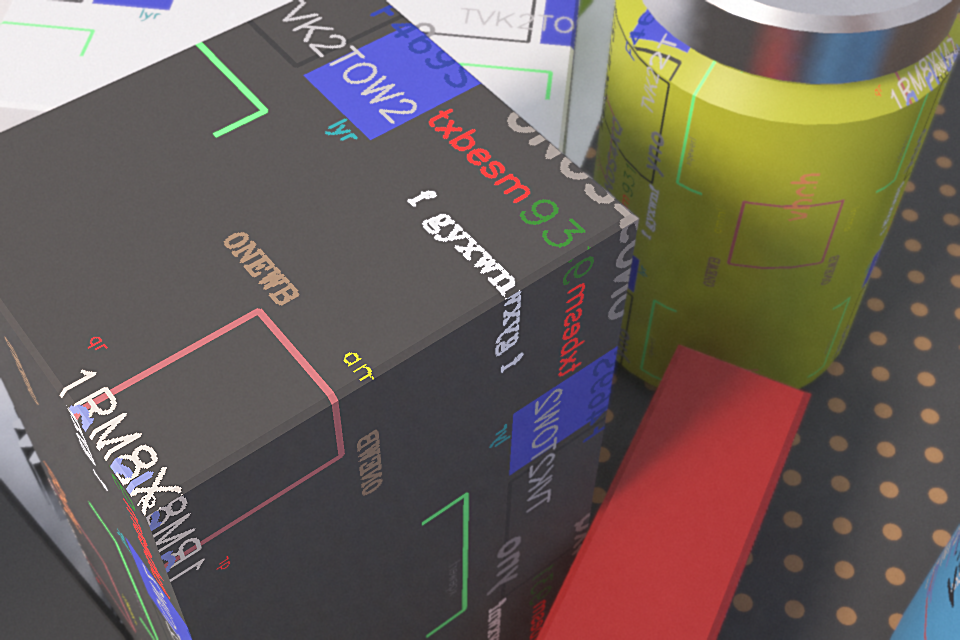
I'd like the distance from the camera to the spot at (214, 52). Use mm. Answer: Close to 187 millimetres.
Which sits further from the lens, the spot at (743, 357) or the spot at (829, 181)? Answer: Looks like the spot at (743, 357).
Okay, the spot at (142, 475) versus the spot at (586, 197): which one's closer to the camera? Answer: That would be the spot at (142, 475).
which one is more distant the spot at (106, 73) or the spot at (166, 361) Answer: Farther: the spot at (106, 73)
